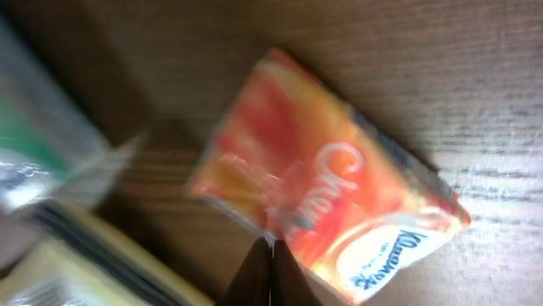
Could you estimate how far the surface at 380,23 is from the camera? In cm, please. Around 8.0 cm
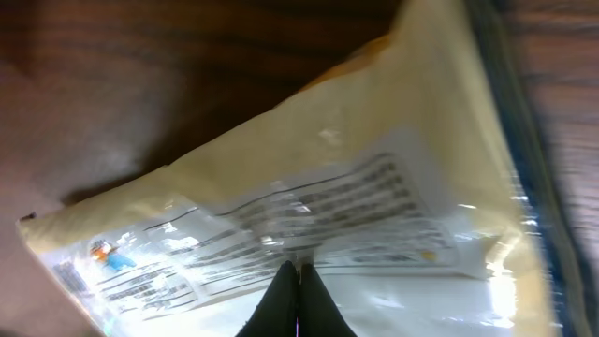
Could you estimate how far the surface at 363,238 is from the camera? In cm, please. Around 9.4 cm
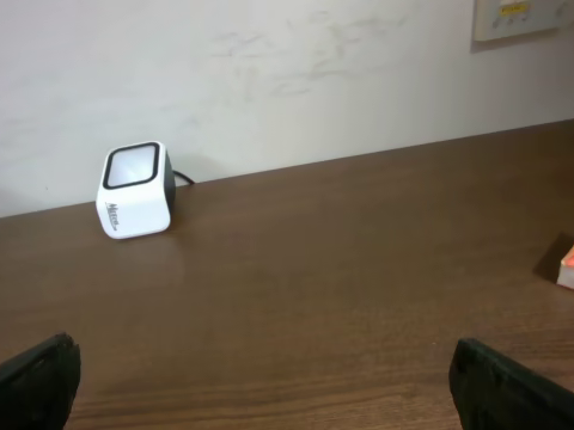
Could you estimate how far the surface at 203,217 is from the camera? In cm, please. Around 51.7 cm
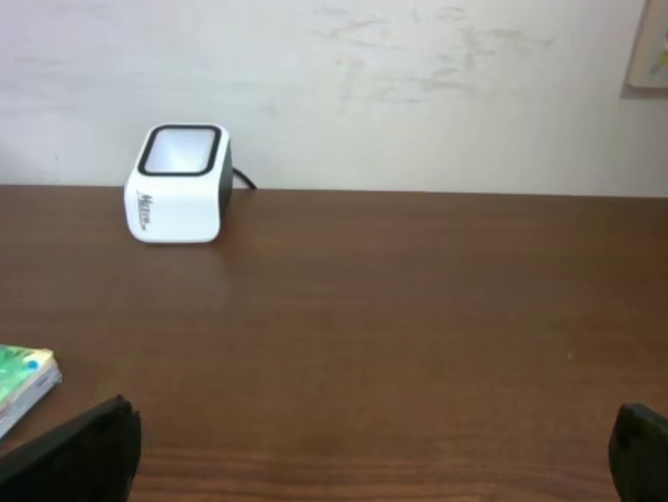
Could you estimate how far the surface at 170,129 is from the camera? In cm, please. Around 54.2 cm
